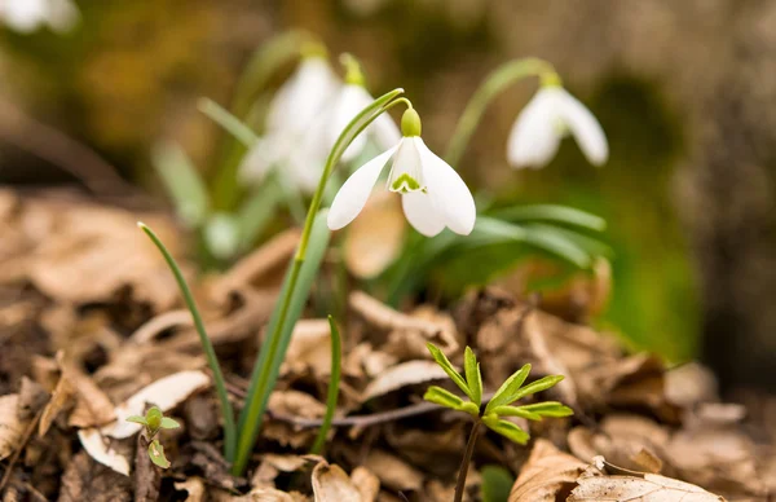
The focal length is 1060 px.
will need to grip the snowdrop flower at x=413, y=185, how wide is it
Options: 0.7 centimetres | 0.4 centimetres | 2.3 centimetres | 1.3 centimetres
2.3 centimetres
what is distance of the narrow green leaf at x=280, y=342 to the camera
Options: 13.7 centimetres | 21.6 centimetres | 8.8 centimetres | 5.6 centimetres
21.6 centimetres
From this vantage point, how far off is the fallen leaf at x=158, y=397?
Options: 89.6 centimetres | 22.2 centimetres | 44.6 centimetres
22.2 centimetres
